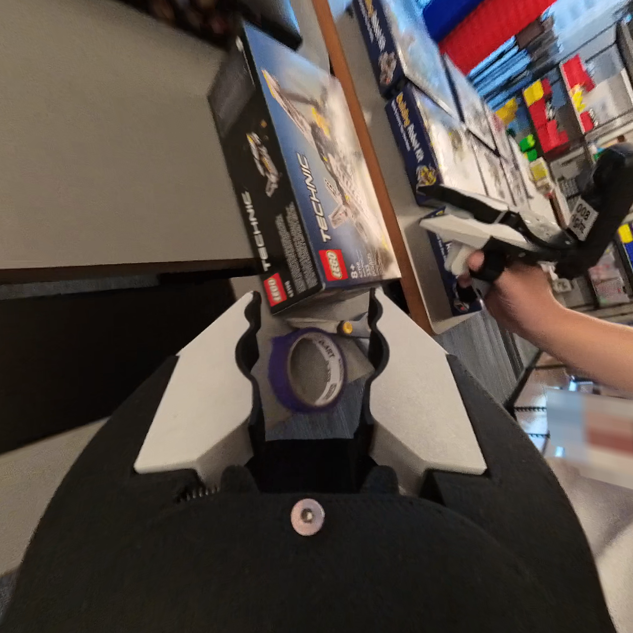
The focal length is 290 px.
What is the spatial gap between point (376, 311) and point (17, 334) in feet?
0.751

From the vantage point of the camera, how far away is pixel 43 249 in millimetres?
204

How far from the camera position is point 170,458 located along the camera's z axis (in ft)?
0.208

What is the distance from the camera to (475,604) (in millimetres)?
41

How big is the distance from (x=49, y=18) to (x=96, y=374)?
30.2 centimetres

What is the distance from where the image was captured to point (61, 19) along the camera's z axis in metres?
0.248

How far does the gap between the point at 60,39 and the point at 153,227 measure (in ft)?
0.557

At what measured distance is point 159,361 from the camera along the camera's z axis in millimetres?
235

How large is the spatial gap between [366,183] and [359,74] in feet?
1.285

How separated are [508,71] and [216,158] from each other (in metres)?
6.559

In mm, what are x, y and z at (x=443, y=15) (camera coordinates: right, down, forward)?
(1757, -4164, 3956)

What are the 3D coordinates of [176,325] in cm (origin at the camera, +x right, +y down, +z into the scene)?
(-12.3, 0.7, 25.2)

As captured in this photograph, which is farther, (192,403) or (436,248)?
(436,248)

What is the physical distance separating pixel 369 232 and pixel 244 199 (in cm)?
14.3

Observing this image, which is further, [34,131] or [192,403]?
[34,131]

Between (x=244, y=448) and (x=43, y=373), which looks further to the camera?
(x=43, y=373)

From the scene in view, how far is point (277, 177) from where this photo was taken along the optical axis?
0.884 feet

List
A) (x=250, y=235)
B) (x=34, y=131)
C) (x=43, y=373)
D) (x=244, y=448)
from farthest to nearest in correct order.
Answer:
(x=250, y=235) > (x=34, y=131) > (x=43, y=373) > (x=244, y=448)

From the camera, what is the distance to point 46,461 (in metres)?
0.180

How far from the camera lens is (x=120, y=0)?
0.286m

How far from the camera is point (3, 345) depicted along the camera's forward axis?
0.180 metres

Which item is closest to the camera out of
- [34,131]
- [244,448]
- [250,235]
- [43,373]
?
[244,448]

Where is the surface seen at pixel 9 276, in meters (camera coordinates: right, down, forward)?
(-0.205, -0.027, 0.191)
